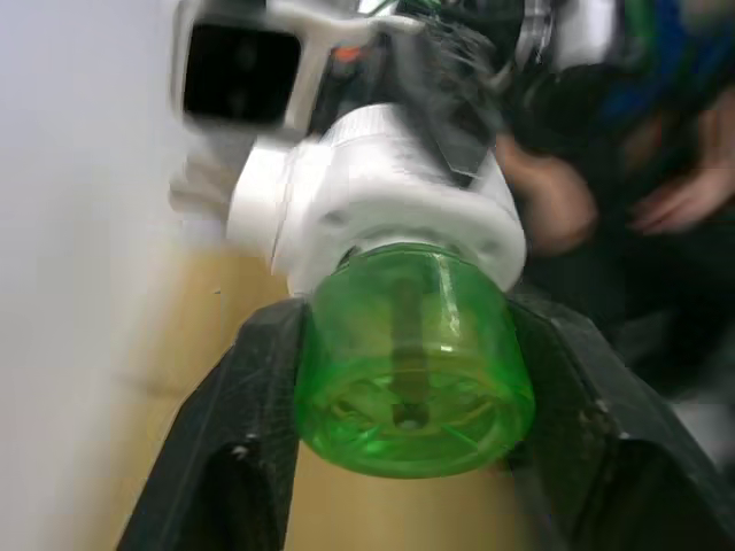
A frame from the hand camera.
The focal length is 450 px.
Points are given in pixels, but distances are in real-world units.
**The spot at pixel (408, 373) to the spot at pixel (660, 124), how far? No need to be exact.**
96 centimetres

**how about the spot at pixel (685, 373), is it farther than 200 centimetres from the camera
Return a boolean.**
False

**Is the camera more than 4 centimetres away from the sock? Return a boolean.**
Can't see any sock

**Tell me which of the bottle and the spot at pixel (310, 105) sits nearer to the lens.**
The bottle

